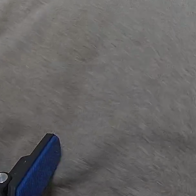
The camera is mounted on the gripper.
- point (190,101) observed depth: 5.1 in
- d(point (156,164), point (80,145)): 1.9 in
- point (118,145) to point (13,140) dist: 2.9 in
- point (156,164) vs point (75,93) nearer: point (156,164)
